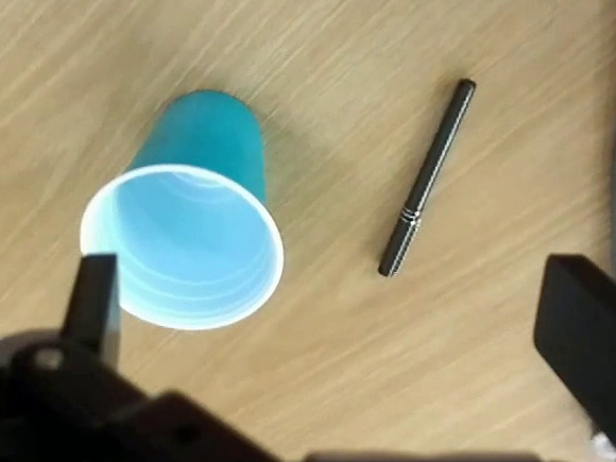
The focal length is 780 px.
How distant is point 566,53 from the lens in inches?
17.01

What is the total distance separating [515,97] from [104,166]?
0.240 m

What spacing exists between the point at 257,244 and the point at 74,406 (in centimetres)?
29.3

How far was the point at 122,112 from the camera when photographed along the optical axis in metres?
0.450

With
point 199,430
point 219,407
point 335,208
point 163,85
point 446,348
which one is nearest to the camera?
point 199,430

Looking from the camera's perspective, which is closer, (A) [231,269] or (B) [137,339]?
(A) [231,269]

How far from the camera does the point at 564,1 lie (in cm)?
41.7

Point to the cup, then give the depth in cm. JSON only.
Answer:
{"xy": [193, 234], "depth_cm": 42.7}

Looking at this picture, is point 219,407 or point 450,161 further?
point 219,407

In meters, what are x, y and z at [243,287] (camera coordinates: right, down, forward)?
(-0.033, 0.028, 0.390)

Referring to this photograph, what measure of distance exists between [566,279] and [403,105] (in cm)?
29.9

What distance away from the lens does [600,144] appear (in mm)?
463

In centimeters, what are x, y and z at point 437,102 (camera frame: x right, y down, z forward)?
(7.0, -7.1, 44.7)

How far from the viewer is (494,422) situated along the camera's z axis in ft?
1.948

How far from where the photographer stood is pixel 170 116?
420mm

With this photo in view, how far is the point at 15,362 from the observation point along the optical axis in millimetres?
110

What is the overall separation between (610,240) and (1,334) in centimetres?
41.0

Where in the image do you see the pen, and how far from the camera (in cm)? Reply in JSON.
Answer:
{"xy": [426, 176], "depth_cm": 46.6}

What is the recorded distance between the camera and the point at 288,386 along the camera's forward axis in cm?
57.5
